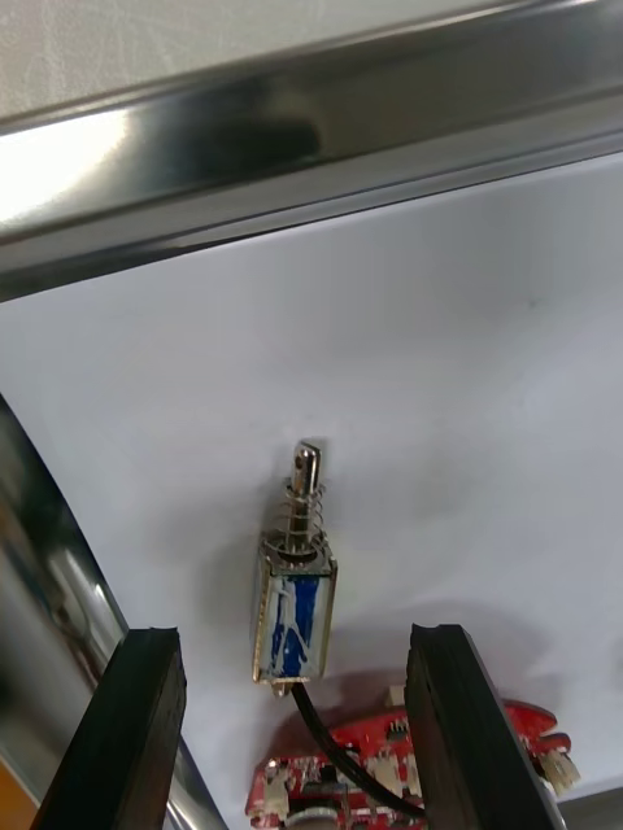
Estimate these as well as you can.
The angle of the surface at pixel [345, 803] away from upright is 87°.
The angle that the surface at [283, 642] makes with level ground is 9°.
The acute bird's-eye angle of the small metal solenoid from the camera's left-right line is 84°.
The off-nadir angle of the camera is 26°.
